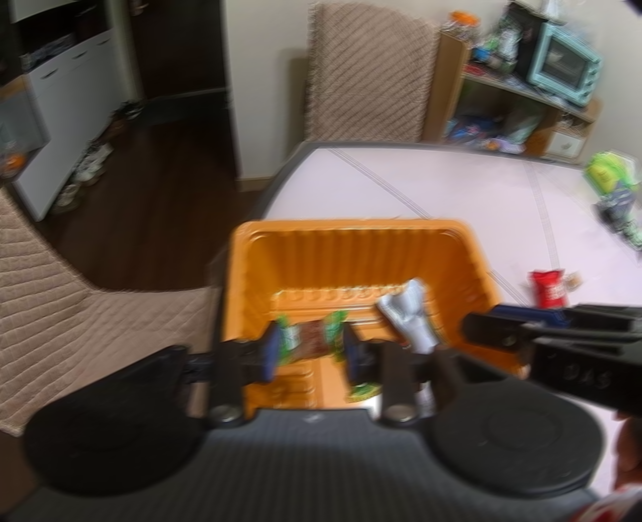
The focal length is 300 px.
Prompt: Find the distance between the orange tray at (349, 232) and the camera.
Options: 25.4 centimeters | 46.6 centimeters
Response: 25.4 centimeters

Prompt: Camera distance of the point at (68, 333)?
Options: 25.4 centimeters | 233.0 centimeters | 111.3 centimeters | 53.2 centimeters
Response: 53.2 centimeters

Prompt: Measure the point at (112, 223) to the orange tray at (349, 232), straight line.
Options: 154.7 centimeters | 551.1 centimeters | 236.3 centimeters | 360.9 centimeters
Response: 154.7 centimeters

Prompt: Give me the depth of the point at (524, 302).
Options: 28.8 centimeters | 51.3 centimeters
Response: 28.8 centimeters

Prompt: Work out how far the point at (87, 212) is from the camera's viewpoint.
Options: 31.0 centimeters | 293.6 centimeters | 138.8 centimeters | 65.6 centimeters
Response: 138.8 centimeters

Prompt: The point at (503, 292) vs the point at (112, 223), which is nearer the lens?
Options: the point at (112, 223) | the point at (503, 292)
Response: the point at (503, 292)

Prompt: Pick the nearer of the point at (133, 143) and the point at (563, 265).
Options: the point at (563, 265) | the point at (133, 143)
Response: the point at (563, 265)

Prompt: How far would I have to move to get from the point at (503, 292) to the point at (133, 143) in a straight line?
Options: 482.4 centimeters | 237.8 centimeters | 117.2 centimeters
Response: 237.8 centimeters

